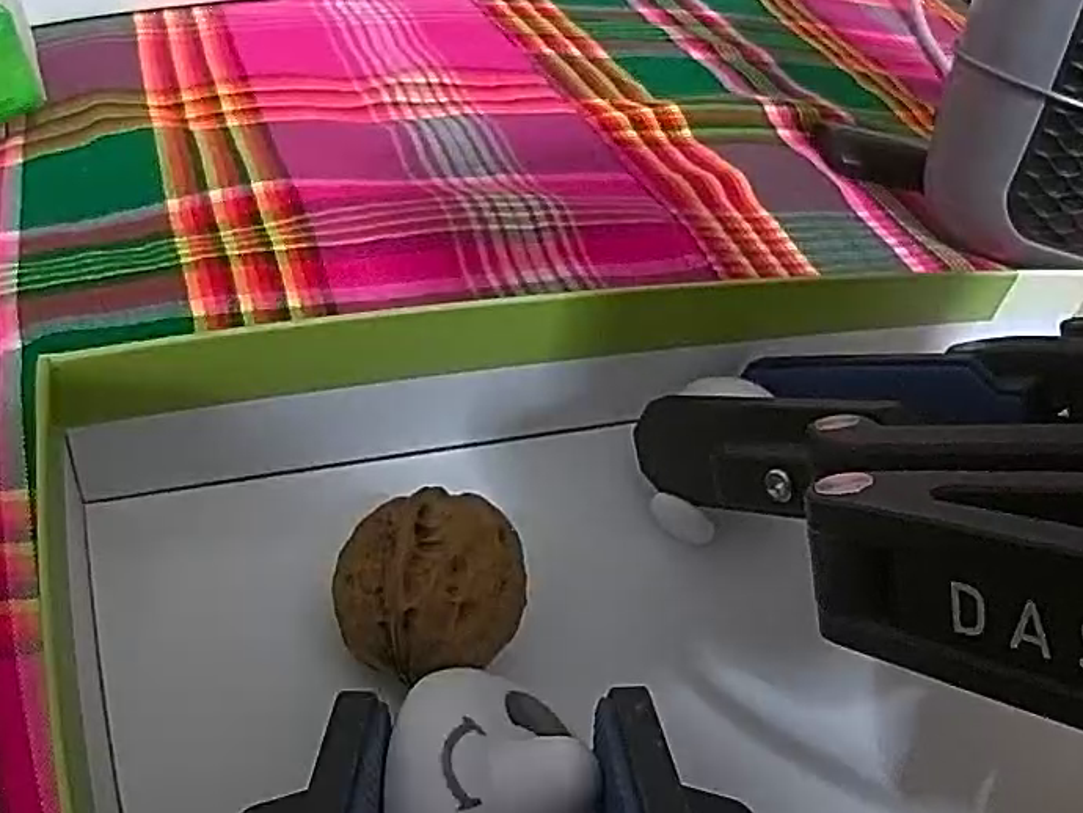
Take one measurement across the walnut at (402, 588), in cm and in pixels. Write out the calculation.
True span ≈ 2.8 cm
Edges: (332, 604), (522, 562)
Span in the image = √((522 - 332)² + (604 - 562)²) = 195 px
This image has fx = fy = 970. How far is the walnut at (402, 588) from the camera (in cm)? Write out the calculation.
Distance from the camera = focal length · true span / span in the image = 970 · 2.8 / 195 = 13.9 cm
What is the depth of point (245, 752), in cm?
13.5
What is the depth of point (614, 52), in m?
0.315
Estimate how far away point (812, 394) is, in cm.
16.7
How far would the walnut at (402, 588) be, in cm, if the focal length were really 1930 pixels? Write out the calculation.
Distance from the camera = focal length · true span / span in the image = 1930 · 2.8 / 195 = 27.7 cm
